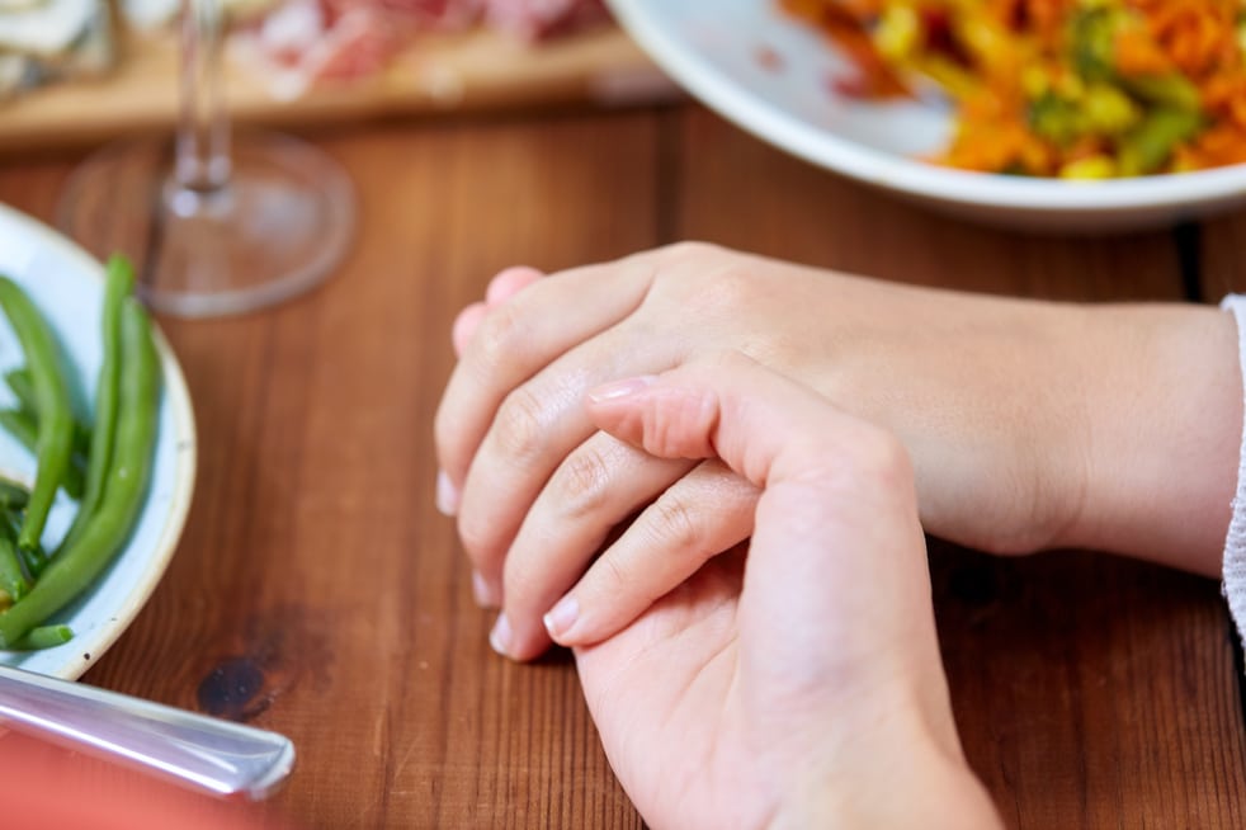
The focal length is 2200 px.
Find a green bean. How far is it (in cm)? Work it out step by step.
Pixel: (104, 396)
Edges: (71, 543), (122, 259)
Span in the image = √((122 - 71)² + (543 - 259)²) = 289 px
Real span ≈ 6.4 cm
Distance = focal length · real span / span in the image = 2200 · 6.4 / 289 = 48.7 cm
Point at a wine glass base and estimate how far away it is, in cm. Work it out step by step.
Pixel: (215, 226)
Edges: (57, 216), (352, 229)
Span in the image = √((352 - 57)² + (229 - 216)²) = 295 px
Real span ≈ 7.8 cm
Distance = focal length · real span / span in the image = 2200 · 7.8 / 295 = 58.2 cm
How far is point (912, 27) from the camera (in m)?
0.594
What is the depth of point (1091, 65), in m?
0.570
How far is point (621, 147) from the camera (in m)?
0.610
